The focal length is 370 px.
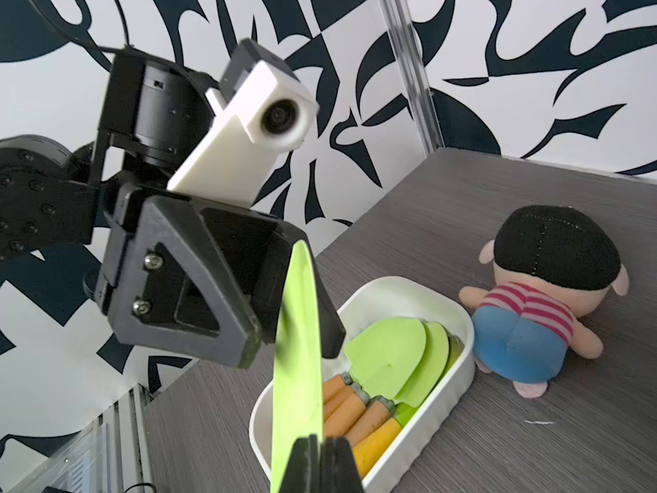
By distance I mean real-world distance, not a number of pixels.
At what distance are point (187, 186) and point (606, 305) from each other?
42.8cm

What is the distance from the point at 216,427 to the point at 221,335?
17.26 inches

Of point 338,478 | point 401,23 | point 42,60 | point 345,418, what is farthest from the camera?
point 401,23

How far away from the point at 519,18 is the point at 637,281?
1.229ft

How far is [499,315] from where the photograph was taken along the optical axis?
358 mm

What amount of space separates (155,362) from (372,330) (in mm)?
423

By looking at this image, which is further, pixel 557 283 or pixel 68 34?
pixel 68 34

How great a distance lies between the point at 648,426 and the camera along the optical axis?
30.5 cm

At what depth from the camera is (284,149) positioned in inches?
7.54

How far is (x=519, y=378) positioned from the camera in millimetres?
347

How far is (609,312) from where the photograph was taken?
0.387 m

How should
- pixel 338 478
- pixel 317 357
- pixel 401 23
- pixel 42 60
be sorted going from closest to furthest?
pixel 338 478
pixel 317 357
pixel 42 60
pixel 401 23

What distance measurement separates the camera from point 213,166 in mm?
187

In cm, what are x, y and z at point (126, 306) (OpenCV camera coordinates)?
(-9.1, 2.5, 16.9)

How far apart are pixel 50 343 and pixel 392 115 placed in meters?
0.709

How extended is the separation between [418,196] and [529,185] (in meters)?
0.184

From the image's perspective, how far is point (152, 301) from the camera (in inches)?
6.63

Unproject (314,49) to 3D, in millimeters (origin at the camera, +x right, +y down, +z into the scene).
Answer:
(-25, -325, 655)

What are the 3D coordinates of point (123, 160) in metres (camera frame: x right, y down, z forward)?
(-0.121, -0.047, 0.220)

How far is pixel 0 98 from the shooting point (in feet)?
1.565

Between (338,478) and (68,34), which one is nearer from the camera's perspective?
(338,478)

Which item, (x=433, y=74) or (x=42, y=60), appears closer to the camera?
(x=42, y=60)

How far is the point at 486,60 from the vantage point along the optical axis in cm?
61.8
